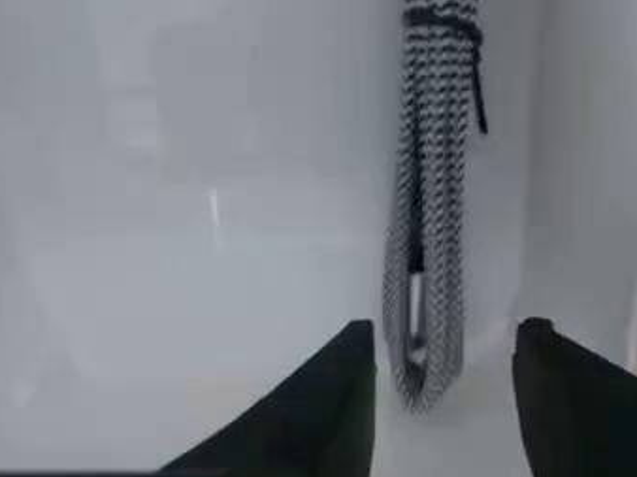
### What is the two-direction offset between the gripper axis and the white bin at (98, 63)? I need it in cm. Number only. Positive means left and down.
(7.6, -4.5)

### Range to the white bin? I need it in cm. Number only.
13.5

